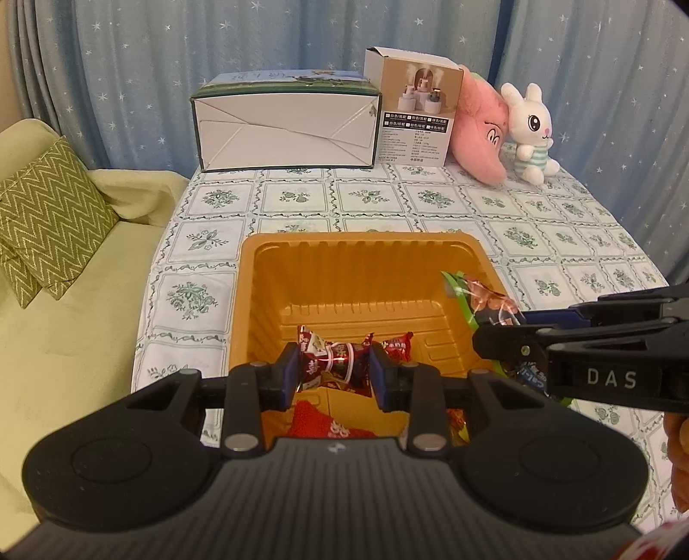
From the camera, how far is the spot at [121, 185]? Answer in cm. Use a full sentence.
Relative to the camera, the spot at [121, 185] sits at a depth of 81 centimeters.
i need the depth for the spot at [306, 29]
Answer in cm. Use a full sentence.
Measured from the camera, the spot at [306, 29] is 63 centimeters away.
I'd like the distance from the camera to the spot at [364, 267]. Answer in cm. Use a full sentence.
The distance between the lens and the spot at [364, 267] is 28 centimeters.
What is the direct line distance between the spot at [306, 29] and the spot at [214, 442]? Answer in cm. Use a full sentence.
The direct distance between the spot at [306, 29] and the spot at [214, 442] works out to 84 centimeters.
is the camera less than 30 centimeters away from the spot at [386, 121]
No
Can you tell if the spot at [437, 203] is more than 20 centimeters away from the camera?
Yes
